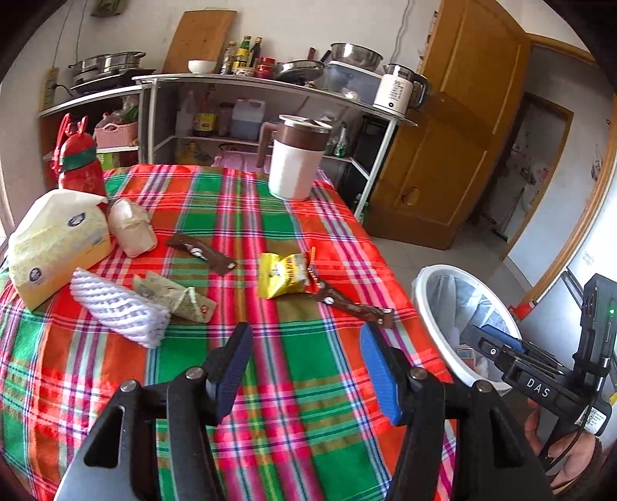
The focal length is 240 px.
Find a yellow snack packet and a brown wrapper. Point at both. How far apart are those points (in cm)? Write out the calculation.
Yellow snack packet: pixel (281, 273), depth: about 22.9 cm
Brown wrapper: pixel (221, 265), depth: about 23.8 cm
Gap in the image plane: about 6.5 cm
Depth gap = 23.8 - 22.9 = 0.9 cm
Total distance = sqrt(gap in the image plane^2 + depth gap^2) = sqrt(6.5^2 + 0.9^2) = 6.6 cm
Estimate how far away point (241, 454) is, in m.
0.118
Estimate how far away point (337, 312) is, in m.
0.234
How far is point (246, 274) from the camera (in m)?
0.243
